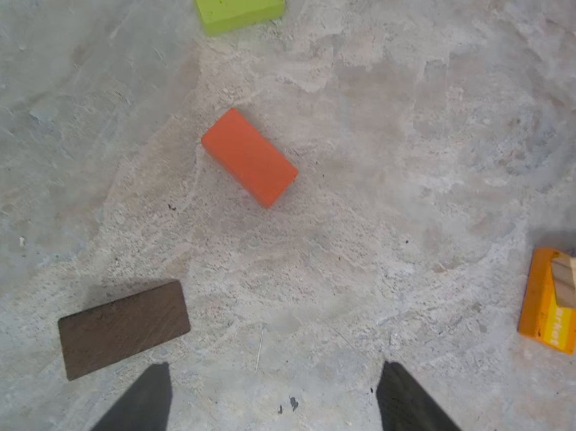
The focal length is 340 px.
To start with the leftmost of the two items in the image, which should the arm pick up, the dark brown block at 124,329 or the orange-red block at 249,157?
the dark brown block
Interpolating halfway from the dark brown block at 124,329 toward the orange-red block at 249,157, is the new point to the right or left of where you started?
right
